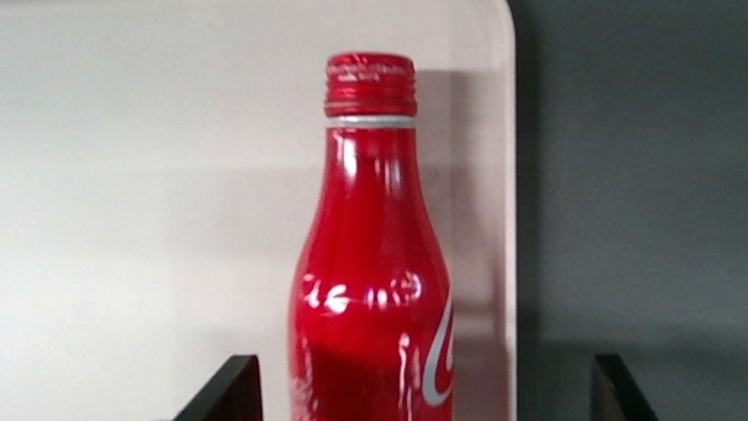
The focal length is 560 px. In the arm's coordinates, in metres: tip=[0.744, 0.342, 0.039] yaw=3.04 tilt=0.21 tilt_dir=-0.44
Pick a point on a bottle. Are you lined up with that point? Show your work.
Bottle: pixel (369, 318)
Spot straight below the gripper: (424, 359)
Error right in the picture ~ -0.013 m
Error up in the picture ~ 0.014 m
Picture right, in the arm's axes = (cos(yaw), sin(yaw)) = (cos(3.04), sin(3.04)) = (-0.995, 0.101)
Picture up, in the arm's axes = (-sin(yaw), cos(yaw)) = (-0.101, -0.995)
Move = error right * picture right + error up * picture up = -0.013 * (-0.995, 0.101) + 0.014 * (-0.101, -0.995) = (0.012, -0.015) m
Goal = tip + move = (0.744, 0.342) + (0.012, -0.015) = (0.756, 0.327) m
Distance to move = sqrt(0.012**2 + (-0.015)**2) = 0.019 m
Lined up (within 0.02 m)? 0.019 < 0.02, so yes
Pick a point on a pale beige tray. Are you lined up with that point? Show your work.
Pale beige tray: pixel (152, 92)
Spot straight below the gripper: (424, 359)
Error right in the picture ~ -0.124 m
Error up in the picture ~ 0.083 m
Picture right, in the arm's axes = (cos(yaw), sin(yaw)) = (cos(3.04), sin(3.04)) = (-0.995, 0.101)
Picture up, in the arm's axes = (-sin(yaw), cos(yaw)) = (-0.101, -0.995)
Move = error right * picture right + error up * picture up = -0.124 * (-0.995, 0.101) + 0.083 * (-0.101, -0.995) = (0.115, -0.095) m
Goal = tip + move = (0.744, 0.342) + (0.115, -0.095) = (0.859, 0.247) m
Distance to move = sqrt(0.115**2 + (-0.095)**2) = 0.149 m
Lined up (within 0.02 m)? 0.149 >= 0.02, so no
